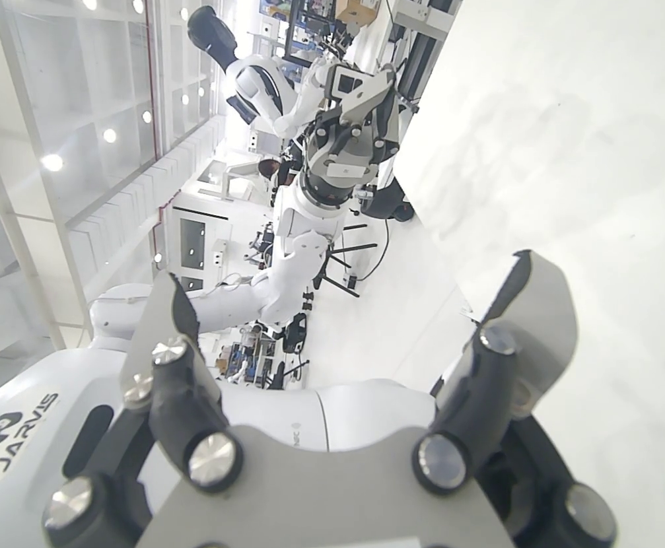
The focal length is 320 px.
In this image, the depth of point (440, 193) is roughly 0.41 m.
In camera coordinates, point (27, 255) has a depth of 3.66 m.
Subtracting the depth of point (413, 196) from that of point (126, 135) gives 4.18 m.
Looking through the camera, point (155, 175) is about 4.99 m away.
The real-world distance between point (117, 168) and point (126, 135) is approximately 0.55 m.
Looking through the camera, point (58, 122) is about 3.63 m away.
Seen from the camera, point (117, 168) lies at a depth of 4.71 m.
